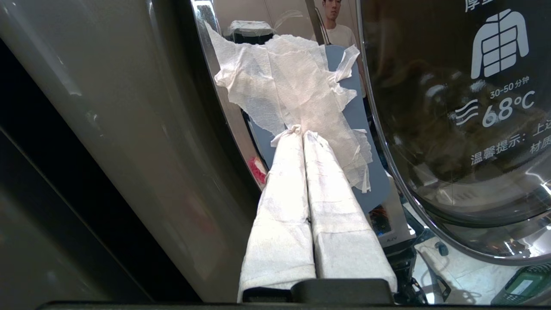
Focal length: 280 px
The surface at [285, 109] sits 14.2cm from the camera.
